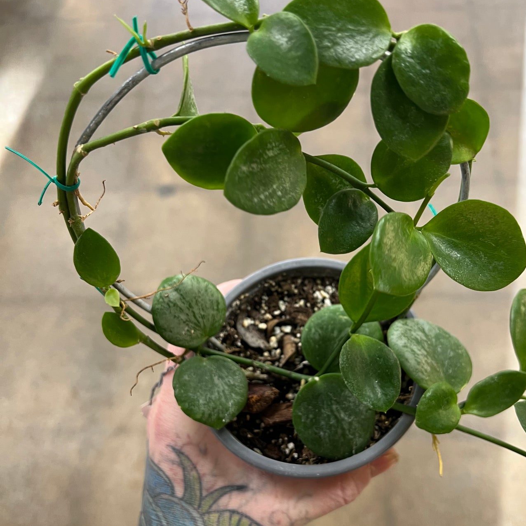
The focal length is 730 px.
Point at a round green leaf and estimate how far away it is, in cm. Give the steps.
Pixel: (477, 244)
Edge pixels: (431, 219), (522, 270)
Size in the image = sqrt((522 - 431)**2 + (270 - 219)**2) = 104 px
Real size ~ 4.1 cm
Depth = focal length * real size / size in the image = 730 * 4.1 / 104 = 28.8 cm
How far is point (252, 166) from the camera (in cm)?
25.2
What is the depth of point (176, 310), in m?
0.365
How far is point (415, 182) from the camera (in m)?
0.306
